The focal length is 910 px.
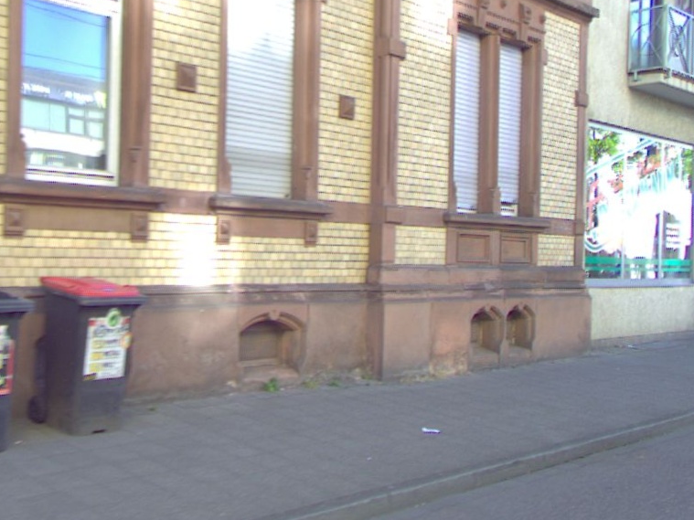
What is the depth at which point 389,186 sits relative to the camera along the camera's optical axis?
990 centimetres

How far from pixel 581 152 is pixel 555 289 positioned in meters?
1.94

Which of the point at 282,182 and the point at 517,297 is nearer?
the point at 282,182

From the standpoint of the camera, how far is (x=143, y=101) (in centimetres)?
744

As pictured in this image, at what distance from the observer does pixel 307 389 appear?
8515mm

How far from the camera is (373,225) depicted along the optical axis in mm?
9928

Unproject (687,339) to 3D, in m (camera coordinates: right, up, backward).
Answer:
(5.17, -1.21, -15.81)

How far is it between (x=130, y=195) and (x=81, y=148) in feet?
3.56

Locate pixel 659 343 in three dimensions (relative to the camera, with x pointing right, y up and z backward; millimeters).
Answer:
(4555, -1212, -15078)

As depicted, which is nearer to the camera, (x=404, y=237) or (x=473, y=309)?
(x=404, y=237)

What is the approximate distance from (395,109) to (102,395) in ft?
16.3

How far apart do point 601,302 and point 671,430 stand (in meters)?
5.49

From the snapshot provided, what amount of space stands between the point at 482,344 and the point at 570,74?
394cm

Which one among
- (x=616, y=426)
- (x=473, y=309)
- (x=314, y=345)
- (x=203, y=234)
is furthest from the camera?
(x=473, y=309)

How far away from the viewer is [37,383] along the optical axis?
6.51 metres

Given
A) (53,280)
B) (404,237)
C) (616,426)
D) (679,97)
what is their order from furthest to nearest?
(679,97)
(404,237)
(616,426)
(53,280)

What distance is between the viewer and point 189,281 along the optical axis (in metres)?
7.84

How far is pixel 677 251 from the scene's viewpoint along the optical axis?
17548 millimetres

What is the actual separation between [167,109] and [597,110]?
8.20 meters

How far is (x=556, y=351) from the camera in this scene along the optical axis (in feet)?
41.3

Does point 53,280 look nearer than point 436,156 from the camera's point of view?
Yes

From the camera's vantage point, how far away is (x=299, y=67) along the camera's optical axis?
9176mm

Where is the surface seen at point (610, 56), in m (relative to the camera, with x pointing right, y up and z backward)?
(3.66, 2.83, -14.27)
